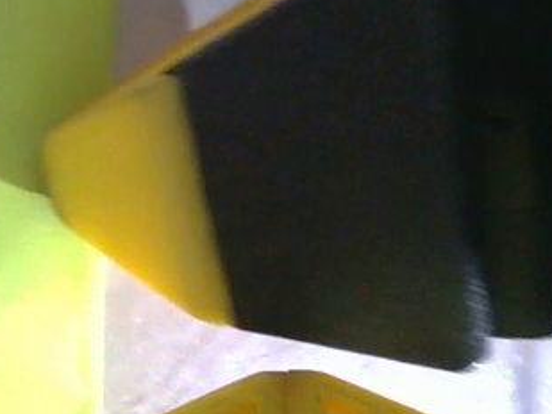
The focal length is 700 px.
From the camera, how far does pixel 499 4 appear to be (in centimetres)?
8.1

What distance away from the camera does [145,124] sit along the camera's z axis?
8.6cm

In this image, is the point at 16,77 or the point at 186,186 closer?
the point at 186,186

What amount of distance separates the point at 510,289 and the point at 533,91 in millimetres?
27

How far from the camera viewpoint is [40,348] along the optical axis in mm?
122

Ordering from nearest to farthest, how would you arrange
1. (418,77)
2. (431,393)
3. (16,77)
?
(418,77)
(16,77)
(431,393)

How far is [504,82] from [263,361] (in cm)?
9.5

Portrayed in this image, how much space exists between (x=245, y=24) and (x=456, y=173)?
0.031 metres

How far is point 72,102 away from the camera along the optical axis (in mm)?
116

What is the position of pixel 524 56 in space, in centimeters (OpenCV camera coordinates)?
(3.0, -1.8, 8.4)

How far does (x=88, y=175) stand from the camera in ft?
0.333

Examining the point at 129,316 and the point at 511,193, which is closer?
the point at 511,193

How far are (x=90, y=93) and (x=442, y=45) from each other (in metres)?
0.064

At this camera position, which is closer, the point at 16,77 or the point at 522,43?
the point at 522,43

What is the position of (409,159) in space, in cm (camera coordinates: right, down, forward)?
(1.6, -0.6, 8.3)

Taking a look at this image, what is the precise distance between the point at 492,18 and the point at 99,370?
3.63 inches

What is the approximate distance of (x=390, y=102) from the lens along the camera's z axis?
81 millimetres

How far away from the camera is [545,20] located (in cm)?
8.3

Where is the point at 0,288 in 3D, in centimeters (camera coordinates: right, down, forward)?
(-4.4, 1.3, 11.4)

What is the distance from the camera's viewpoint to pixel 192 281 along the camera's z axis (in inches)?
3.70

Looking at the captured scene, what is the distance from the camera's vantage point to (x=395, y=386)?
0.651 feet

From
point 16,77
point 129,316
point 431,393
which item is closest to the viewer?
point 16,77

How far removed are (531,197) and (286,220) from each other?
0.102 ft
